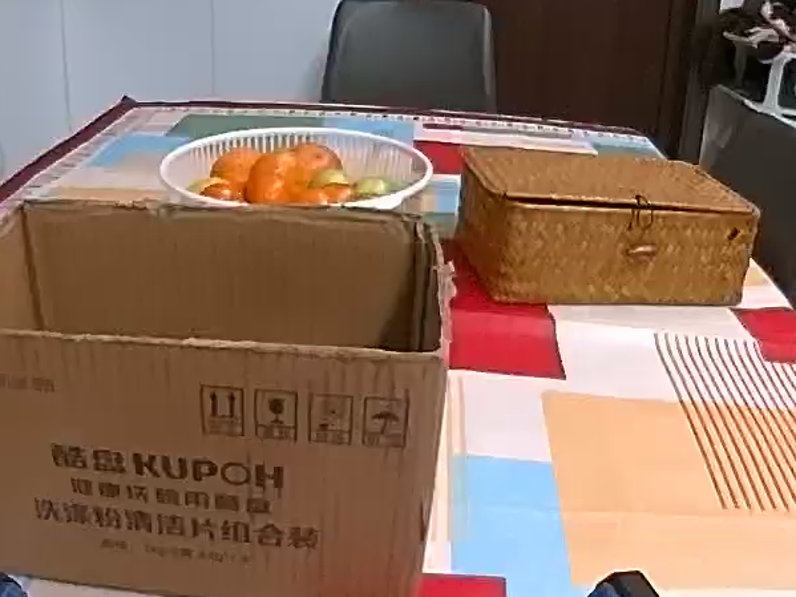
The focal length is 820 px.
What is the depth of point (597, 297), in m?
0.678
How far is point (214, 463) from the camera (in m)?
0.340
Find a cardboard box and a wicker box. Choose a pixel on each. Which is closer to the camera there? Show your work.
Cardboard box: at (158, 398), depth ≈ 32.5 cm
Wicker box: at (557, 230), depth ≈ 64.8 cm
Depths: 32.5 < 64.8
Answer: cardboard box
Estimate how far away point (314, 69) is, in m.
2.078
